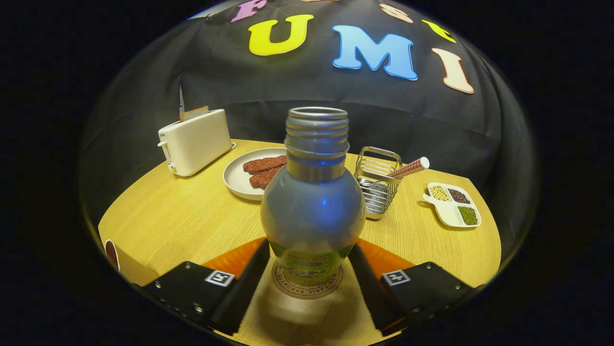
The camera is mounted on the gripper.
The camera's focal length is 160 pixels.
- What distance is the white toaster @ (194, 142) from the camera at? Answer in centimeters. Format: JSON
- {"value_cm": 32.9}
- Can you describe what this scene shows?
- A gripper's two jaws are on either side of a grey bottle with a threaded neck, standing on a light wooden table. Around it are a white toaster, a plate of reddish-brown strips, a wire basket and a divided white dish. Behind the table hangs a dark cloth with colourful letters on it.
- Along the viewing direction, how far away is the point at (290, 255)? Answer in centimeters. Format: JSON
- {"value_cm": 8.5}
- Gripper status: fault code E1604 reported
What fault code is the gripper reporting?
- E1604
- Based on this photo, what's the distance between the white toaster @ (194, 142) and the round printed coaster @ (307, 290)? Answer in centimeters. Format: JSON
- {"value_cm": 44.7}
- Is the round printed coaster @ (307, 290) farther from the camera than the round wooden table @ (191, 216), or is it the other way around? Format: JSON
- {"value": "round wooden table"}
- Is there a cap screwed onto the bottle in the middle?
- No, its threaded neck is bare.
